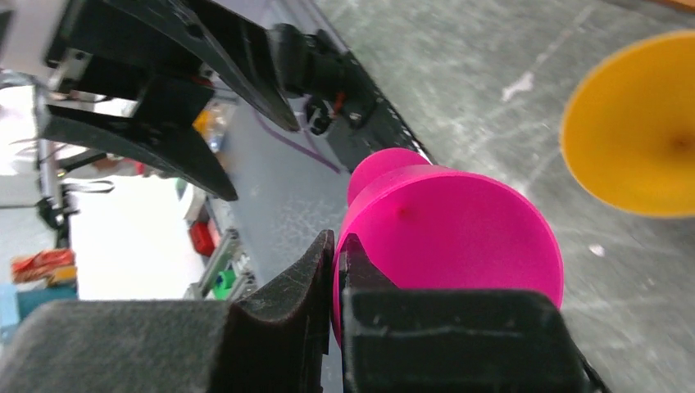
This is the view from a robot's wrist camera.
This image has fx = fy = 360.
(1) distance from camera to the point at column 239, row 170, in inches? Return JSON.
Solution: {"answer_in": 32.6}
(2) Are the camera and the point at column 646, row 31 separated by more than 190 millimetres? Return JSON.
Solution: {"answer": true}
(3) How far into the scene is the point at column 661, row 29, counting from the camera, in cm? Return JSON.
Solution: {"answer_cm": 28.4}
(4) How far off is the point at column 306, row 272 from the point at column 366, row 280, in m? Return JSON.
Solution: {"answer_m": 0.018}
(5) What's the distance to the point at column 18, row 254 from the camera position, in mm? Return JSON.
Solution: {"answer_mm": 2428}
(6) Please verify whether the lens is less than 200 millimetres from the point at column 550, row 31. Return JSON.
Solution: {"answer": false}
